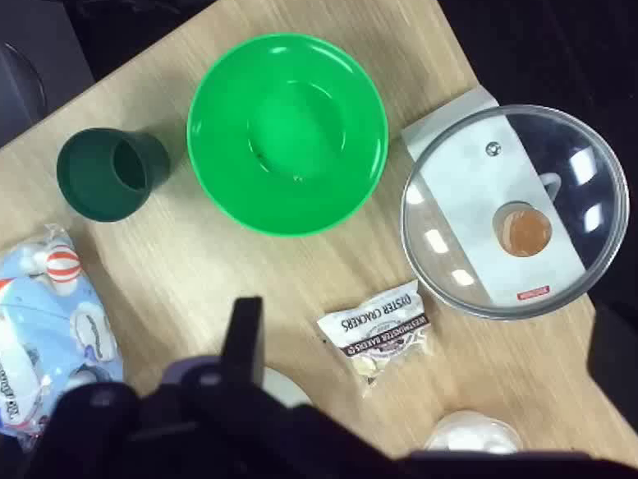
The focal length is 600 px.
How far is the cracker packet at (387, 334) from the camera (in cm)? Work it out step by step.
True size ≈ 8.8 cm
Edges: (340, 353), (428, 318)
Size in pixels = √((428 - 340)² + (353 - 318)²) = 95 px
Distance from the camera = focal length × true size / size in pixels = 600 × 8.8 / 95 = 55.6 cm
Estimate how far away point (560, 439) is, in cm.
59.4
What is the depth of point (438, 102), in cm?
51.5
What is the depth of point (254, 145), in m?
0.540
